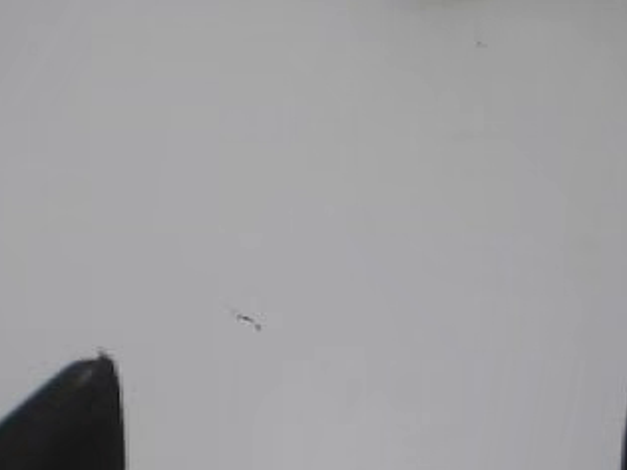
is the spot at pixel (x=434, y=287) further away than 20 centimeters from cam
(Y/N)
Y
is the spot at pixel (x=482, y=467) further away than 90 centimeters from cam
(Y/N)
N
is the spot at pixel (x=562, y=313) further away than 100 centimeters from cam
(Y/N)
N
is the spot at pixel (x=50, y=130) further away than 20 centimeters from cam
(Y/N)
Y
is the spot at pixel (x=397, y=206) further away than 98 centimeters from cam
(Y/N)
N
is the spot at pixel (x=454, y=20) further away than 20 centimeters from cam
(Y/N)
Y
